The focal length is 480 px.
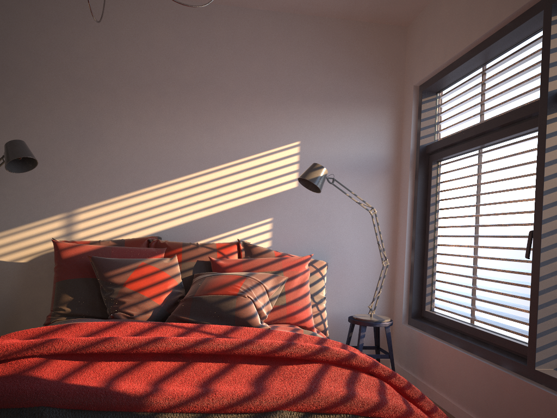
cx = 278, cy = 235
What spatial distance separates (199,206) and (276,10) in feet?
5.64

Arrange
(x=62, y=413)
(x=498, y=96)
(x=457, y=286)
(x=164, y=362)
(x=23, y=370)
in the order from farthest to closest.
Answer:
(x=457, y=286) → (x=498, y=96) → (x=164, y=362) → (x=23, y=370) → (x=62, y=413)

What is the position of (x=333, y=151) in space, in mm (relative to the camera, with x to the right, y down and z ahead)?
(456, -704, 4015)

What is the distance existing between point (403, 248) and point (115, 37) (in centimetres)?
284

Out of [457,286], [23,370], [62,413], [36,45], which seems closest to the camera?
[62,413]

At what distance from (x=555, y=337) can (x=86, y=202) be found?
3258 millimetres

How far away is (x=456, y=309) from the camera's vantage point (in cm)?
341

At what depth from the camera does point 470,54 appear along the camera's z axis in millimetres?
3156

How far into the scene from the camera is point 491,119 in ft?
9.78

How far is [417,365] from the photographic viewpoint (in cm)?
359

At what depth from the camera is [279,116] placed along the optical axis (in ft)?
12.9

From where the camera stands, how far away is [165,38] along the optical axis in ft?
12.5

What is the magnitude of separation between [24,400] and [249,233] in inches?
97.3

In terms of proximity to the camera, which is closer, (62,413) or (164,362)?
(62,413)

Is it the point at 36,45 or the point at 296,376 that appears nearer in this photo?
the point at 296,376

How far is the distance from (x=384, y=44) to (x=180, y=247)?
7.90 ft

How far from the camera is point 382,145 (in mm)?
4074

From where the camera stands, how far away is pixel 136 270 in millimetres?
3066

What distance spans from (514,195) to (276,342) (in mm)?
1770

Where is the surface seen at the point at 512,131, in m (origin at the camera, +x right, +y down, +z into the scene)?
(1.36, -0.60, 2.80)

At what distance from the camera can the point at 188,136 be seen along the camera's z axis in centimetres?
384

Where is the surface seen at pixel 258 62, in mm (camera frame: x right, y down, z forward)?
(-166, -1406, 3924)

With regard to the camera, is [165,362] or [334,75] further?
[334,75]
